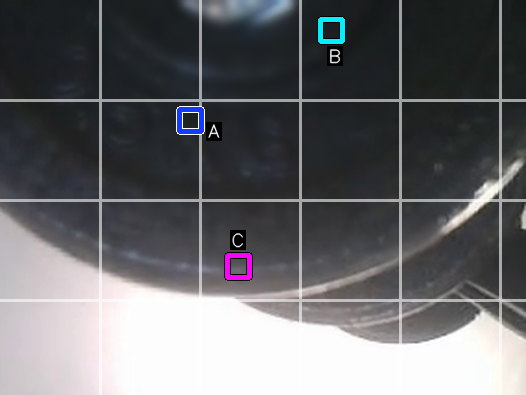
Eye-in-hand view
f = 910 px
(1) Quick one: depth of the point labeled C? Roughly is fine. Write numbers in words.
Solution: nine centimetres
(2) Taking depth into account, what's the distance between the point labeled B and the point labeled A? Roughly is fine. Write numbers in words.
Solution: two centimetres
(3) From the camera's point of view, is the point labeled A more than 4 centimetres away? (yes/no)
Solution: yes
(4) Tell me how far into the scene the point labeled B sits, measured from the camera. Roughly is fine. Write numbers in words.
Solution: nine centimetres
